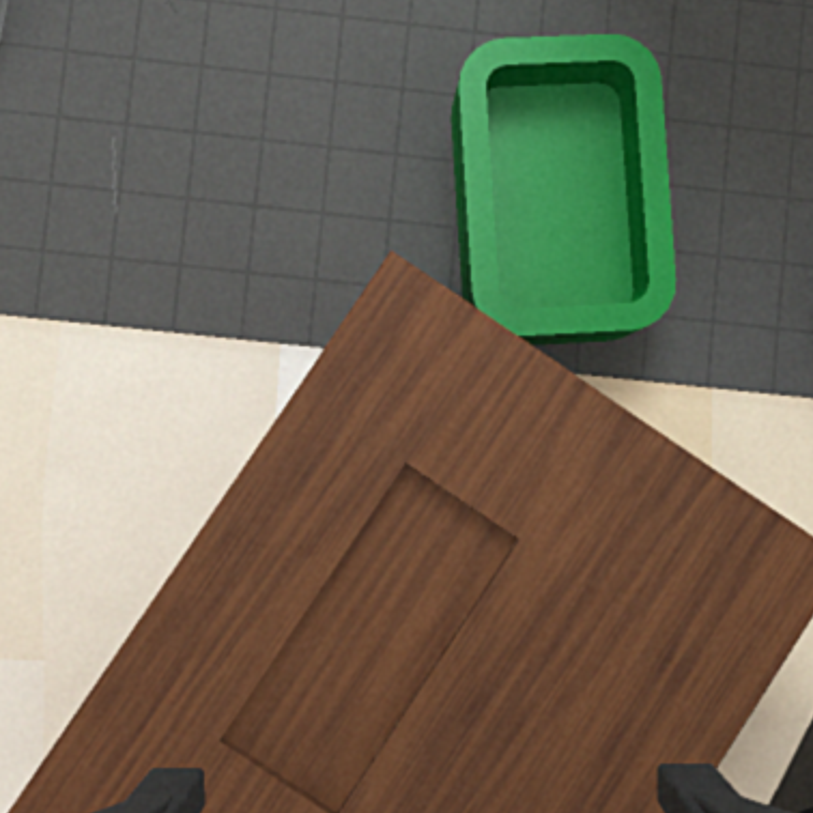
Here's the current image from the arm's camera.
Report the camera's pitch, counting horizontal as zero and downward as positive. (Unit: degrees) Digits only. 85
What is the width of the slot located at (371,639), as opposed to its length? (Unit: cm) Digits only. 2.9
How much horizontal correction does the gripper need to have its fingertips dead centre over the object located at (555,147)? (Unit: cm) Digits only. 13.2
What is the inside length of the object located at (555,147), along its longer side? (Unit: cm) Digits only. 6.0
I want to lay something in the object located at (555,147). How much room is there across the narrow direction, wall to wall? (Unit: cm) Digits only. 3.7
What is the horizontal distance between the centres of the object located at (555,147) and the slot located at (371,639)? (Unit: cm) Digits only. 11.6
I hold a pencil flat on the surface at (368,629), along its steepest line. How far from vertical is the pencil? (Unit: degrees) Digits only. 90
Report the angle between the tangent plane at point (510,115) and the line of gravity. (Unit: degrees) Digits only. 90
